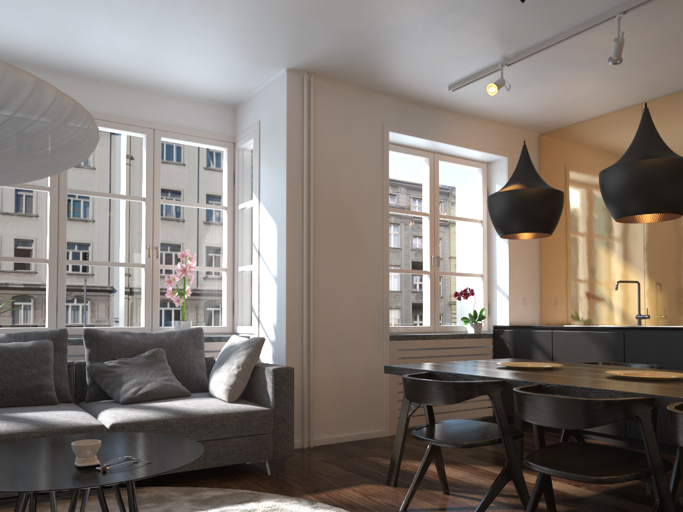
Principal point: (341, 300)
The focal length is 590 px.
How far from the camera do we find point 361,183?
4.69 meters

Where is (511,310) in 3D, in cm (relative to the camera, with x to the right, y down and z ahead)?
(161, 9, 560)

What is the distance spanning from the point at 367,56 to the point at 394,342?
2.18 m

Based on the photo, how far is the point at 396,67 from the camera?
4.31m

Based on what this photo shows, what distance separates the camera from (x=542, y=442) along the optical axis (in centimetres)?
252

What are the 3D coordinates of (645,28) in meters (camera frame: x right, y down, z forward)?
(1.93, -1.72, 3.74)

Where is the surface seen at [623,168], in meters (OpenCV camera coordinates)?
(1.25, -0.58, 2.61)

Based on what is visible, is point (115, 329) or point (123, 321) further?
point (123, 321)

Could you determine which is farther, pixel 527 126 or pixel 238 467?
pixel 527 126

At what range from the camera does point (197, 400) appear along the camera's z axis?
3.67 m

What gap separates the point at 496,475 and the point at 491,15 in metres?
2.79

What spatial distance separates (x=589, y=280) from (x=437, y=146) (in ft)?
6.09

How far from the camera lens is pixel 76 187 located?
5355 cm

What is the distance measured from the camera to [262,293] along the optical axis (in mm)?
4626

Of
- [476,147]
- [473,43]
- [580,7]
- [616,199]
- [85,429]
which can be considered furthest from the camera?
[476,147]

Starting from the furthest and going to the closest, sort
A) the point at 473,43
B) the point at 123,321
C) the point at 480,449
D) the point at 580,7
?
the point at 123,321 → the point at 480,449 → the point at 473,43 → the point at 580,7

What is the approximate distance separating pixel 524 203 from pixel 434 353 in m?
2.17

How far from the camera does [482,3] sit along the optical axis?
11.3 feet

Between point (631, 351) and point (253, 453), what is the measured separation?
111 inches

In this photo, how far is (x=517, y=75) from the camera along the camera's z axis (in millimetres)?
4452

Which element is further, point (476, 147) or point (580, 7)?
point (476, 147)

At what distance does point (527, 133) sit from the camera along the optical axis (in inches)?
229

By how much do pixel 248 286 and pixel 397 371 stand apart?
2705cm
